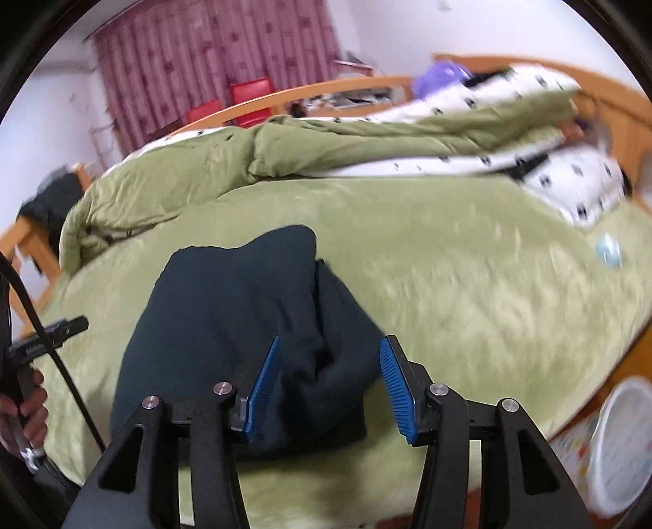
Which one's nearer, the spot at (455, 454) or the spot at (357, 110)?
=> The spot at (455, 454) is closest.
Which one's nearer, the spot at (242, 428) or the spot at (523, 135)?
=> The spot at (242, 428) is closest.
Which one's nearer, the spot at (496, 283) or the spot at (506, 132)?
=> The spot at (496, 283) is closest.
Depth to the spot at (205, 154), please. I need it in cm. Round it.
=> The spot at (205, 154) sits about 70 cm away.
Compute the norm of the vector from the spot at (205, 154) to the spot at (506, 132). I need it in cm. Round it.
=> Close to 92 cm.
